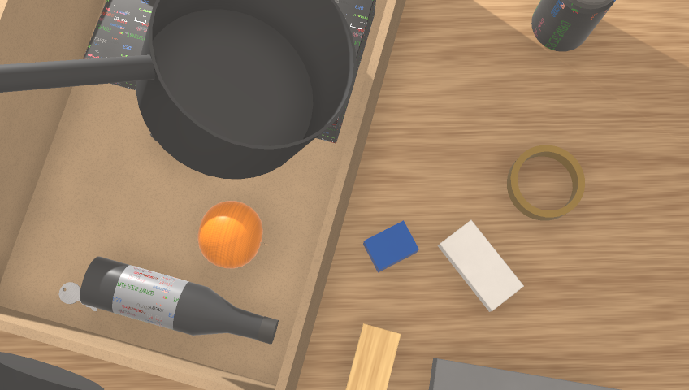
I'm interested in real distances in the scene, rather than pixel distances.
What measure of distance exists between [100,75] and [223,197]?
35.3 cm

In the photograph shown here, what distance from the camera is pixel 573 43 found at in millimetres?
1002

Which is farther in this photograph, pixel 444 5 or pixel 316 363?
pixel 444 5

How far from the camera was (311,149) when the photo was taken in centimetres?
100.3

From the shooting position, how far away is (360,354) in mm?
923

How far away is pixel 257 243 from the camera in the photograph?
3.026ft

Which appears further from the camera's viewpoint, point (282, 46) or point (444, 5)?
point (444, 5)

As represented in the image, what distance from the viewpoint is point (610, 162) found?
1004mm

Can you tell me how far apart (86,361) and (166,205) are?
0.213 m

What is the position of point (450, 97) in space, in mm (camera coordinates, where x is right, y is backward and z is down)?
(140, -1021, -128)

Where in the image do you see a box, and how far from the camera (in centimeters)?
(480,266), 95.3 centimeters

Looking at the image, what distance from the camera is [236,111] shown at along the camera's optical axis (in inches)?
32.33

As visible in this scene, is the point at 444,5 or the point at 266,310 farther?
the point at 444,5

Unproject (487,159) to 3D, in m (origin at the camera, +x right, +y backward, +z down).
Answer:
(0.185, -1.004, -0.046)

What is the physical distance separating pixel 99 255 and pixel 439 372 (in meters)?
0.445

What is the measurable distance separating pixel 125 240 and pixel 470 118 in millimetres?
470

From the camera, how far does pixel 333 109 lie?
0.776 metres

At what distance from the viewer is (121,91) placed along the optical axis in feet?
3.339

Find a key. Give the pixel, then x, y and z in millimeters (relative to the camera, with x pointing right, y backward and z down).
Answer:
(71, 294), at (-338, -961, 123)
